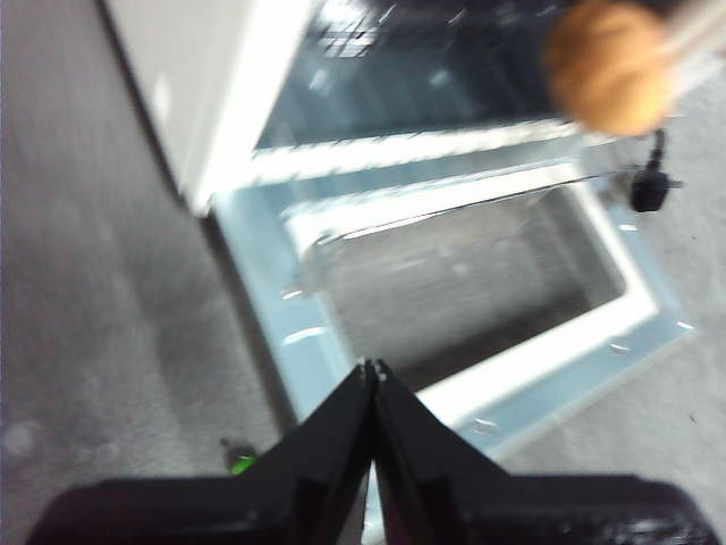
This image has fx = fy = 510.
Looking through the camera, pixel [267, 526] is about five centimetres away.
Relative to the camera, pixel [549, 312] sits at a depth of thirty-seven centimetres.
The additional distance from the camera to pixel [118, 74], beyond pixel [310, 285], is five centimetres.
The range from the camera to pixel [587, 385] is thirty centimetres.
